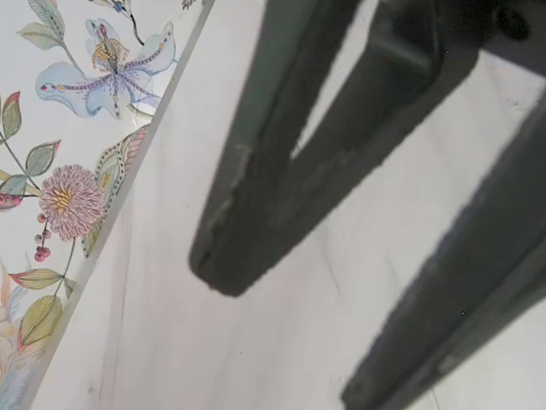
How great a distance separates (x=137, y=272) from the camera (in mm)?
574

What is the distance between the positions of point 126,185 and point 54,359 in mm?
235

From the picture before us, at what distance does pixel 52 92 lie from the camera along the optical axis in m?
0.631

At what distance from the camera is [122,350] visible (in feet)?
1.718

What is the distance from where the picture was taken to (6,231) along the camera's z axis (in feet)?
1.889

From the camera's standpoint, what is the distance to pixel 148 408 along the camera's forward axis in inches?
18.53

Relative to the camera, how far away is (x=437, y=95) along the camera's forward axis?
11.4cm

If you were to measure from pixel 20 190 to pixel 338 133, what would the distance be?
57.9cm

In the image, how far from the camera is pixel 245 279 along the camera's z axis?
0.091 metres

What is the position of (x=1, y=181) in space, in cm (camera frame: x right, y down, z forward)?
(-30.8, -2.3, 57.4)

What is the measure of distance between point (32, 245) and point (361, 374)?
612 mm

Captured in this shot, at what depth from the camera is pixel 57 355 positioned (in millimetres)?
562

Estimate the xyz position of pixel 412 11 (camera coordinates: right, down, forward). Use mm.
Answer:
(26, -33, 103)

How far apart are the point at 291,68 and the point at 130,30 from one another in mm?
708

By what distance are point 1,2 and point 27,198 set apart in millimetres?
198

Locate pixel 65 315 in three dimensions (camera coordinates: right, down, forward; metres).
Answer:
(-0.260, 0.130, 0.617)

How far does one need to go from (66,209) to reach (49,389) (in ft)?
0.690

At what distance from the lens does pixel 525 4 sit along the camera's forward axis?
0.106 metres
